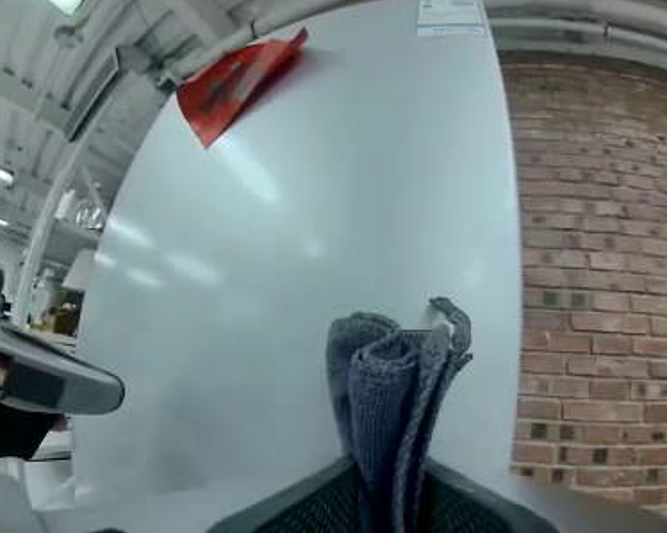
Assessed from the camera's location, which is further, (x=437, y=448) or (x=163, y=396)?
(x=163, y=396)

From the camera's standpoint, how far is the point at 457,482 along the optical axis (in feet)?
0.187

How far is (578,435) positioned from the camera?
1.309ft

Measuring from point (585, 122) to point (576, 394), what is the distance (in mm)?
936

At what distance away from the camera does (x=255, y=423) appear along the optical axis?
141 millimetres

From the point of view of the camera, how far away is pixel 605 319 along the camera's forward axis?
471 mm

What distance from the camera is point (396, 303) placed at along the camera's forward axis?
132 mm

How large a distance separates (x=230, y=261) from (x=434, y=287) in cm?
13.8

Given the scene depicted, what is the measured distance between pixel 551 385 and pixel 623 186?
676 mm

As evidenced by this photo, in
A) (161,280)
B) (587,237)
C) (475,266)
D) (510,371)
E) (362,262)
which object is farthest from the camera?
(587,237)

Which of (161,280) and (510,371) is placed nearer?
(510,371)

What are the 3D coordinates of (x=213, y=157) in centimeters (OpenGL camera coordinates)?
(-11.7, 10.7, -25.9)

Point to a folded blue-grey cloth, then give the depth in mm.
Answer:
(393, 387), 75 mm

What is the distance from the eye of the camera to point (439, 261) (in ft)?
0.428

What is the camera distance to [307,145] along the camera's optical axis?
20.4cm

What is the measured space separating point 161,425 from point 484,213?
0.867 ft

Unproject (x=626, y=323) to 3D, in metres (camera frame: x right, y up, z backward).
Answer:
(0.746, -0.107, -0.438)

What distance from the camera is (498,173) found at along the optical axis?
0.443 ft
